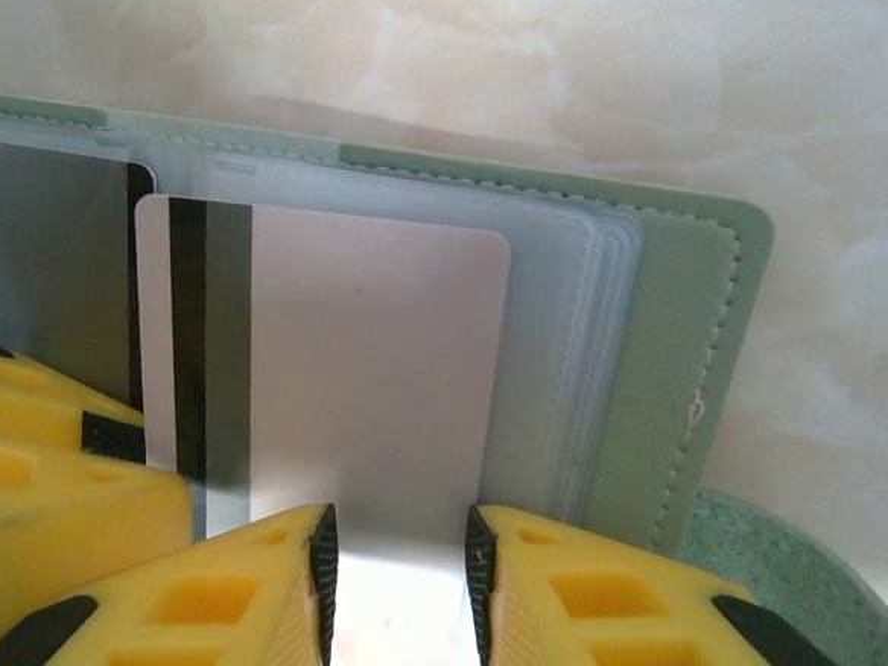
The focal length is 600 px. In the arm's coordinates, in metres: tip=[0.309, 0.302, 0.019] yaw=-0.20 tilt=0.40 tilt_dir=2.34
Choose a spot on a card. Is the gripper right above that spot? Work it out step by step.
Card: pixel (25, 231)
Spot straight below the gripper: (405, 533)
Gap right in the image ≈ -0.071 m
Gap up in the image ≈ 0.045 m
Image right, in the arm's axes = (cos(yaw), sin(yaw)) = (cos(-0.20), sin(-0.20)) = (0.980, -0.199)
Image up, in the arm's axes = (-sin(yaw), cos(yaw)) = (0.199, 0.980)
Move = gap right × image right + gap up × image up = -0.071 × (0.980, -0.199) + 0.045 × (0.199, 0.980) = (-0.061, 0.058) m
Target = tip + move = (0.309, 0.302) + (-0.061, 0.058) = (0.248, 0.360) m
Distance to move = √((-0.061)² + 0.058²) = 0.084 m
Lined up (within 0.02 m)? 0.084 ≥ 0.02, so no
